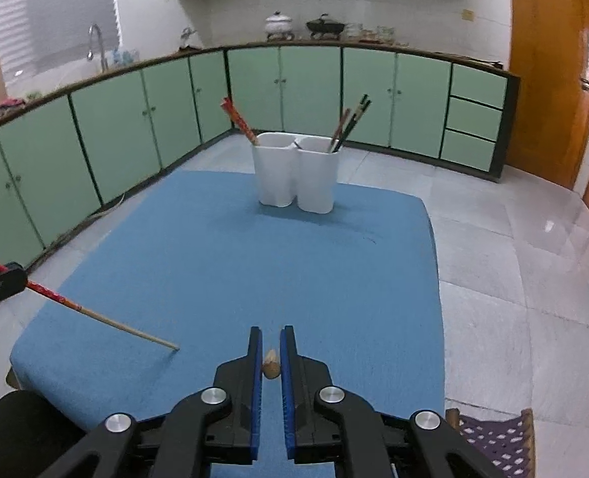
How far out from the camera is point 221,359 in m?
0.322

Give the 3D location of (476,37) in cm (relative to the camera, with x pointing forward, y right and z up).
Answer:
(168.3, 142.2, 155.4)

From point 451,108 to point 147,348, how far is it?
206.8cm

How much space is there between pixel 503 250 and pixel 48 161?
224.0 centimetres

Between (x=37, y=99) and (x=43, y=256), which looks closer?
(x=37, y=99)

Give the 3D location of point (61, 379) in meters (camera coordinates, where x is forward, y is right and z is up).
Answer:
(0.276, -0.290, -0.174)

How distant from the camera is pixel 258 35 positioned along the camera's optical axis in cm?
238.6

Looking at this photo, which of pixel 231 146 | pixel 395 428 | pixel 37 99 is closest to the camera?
pixel 395 428

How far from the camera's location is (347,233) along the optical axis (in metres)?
0.506

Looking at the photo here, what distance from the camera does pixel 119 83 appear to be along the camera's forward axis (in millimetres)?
1359

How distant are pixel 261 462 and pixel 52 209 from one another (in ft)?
5.160

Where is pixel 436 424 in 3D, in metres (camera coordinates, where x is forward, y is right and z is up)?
(0.062, 0.037, -0.046)

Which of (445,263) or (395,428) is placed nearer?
(395,428)

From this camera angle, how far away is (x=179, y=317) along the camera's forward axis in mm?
368

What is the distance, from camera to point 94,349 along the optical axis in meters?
0.319

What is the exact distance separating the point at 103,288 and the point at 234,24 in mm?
2923

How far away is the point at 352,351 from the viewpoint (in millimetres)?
333

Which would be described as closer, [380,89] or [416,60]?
[416,60]

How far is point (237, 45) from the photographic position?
6.683 ft

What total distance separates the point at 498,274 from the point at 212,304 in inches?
49.10

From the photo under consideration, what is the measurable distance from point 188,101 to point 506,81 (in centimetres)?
211.2

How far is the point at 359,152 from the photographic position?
2114mm

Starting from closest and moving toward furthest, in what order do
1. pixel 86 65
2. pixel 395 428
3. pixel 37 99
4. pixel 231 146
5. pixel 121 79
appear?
pixel 395 428 < pixel 37 99 < pixel 121 79 < pixel 86 65 < pixel 231 146
